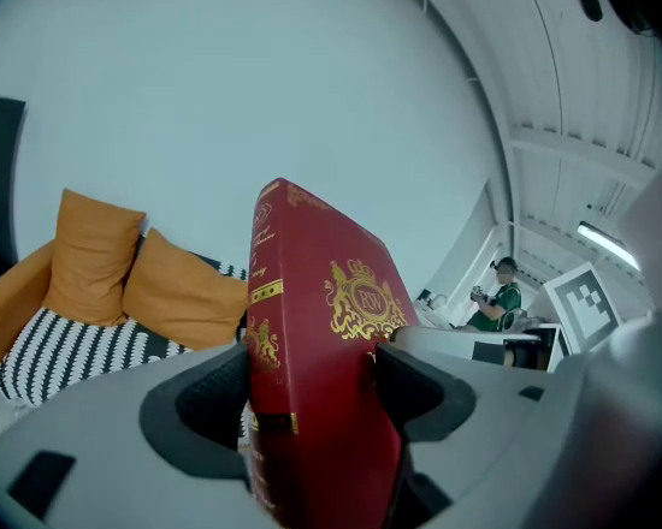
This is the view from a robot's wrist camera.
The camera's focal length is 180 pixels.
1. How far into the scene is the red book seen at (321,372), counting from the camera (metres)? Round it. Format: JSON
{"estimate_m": 0.07}
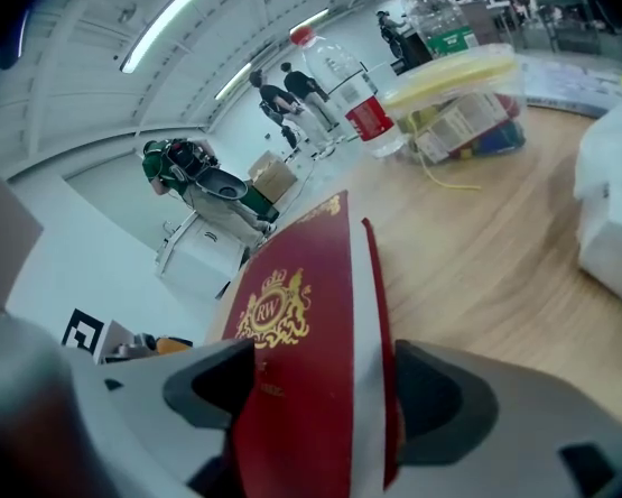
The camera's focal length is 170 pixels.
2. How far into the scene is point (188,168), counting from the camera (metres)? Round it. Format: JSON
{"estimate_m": 1.23}
